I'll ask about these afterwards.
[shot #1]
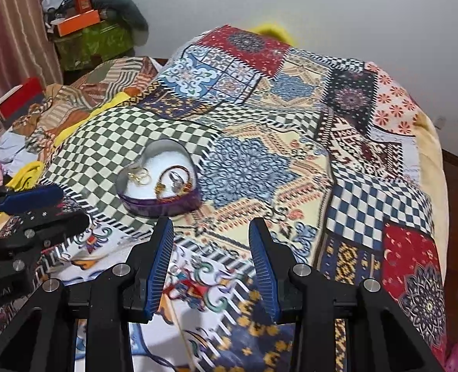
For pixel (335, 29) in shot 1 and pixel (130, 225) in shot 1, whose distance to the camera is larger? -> Pixel (335, 29) in shot 1
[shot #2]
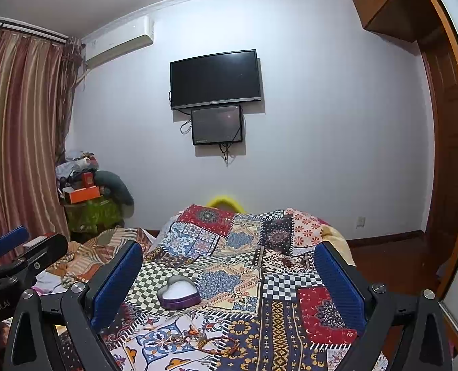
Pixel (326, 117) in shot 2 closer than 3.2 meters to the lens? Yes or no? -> Yes
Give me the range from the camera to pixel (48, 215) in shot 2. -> 1.348 meters
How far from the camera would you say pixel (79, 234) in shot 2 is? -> 1.539 meters
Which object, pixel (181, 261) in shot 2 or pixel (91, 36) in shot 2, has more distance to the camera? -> Pixel (91, 36) in shot 2
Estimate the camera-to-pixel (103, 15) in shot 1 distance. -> 1.074 meters
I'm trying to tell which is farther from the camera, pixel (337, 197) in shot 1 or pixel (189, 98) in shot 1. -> Pixel (189, 98) in shot 1
